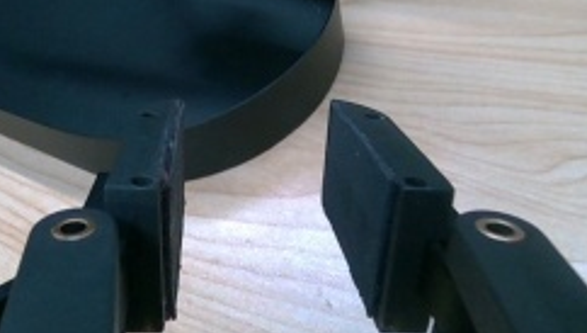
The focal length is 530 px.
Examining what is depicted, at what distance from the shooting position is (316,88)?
215 mm

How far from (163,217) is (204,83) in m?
0.175

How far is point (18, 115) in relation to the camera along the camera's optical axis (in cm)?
20.6

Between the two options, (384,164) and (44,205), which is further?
(44,205)

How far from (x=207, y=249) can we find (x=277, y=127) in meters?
0.054

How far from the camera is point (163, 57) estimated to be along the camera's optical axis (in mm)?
260

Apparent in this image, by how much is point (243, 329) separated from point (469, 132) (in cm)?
10.7

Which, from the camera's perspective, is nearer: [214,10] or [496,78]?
[496,78]

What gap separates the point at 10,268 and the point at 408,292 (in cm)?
17.2

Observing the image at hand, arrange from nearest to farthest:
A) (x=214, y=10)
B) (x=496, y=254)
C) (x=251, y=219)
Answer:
(x=496, y=254) → (x=251, y=219) → (x=214, y=10)

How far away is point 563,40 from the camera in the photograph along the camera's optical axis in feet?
0.732

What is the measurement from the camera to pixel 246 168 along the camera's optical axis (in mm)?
209

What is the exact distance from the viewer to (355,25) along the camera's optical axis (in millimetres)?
251

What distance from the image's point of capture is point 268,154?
212 millimetres

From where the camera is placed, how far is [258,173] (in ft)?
0.679

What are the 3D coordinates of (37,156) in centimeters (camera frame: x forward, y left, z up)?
(23.3, 12.0, 0.4)

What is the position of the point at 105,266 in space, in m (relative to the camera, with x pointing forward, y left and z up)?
(0.062, 0.023, -0.012)

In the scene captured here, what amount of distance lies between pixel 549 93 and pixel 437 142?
1.78 inches

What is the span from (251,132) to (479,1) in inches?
4.92

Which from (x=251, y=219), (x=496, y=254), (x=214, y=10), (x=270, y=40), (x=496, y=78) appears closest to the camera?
(x=496, y=254)

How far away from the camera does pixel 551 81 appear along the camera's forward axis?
21.1 centimetres

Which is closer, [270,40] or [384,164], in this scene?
[384,164]

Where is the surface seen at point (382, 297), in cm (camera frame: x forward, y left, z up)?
(8.5, -1.3, -2.0)
